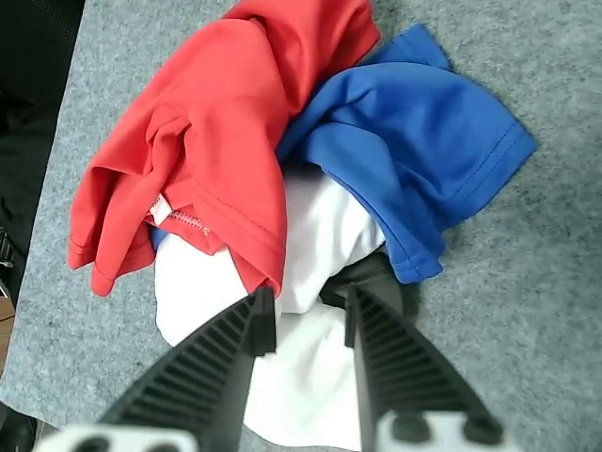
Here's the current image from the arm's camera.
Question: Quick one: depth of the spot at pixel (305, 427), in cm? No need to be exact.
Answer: Along the camera's viewing axis, the spot at pixel (305, 427) is 26 centimeters out.

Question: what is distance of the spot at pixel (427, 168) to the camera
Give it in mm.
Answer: The spot at pixel (427, 168) sits 255 millimeters from the camera.

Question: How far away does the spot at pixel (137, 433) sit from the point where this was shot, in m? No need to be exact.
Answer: The distance between the lens and the spot at pixel (137, 433) is 0.08 meters.

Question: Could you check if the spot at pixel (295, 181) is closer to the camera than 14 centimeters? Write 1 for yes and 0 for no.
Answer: 0

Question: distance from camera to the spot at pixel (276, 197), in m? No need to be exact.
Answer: The spot at pixel (276, 197) is at a depth of 0.20 meters.

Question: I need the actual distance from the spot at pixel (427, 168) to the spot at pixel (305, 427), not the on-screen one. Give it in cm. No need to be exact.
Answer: Between the spot at pixel (427, 168) and the spot at pixel (305, 427), the distance is 17 centimeters.

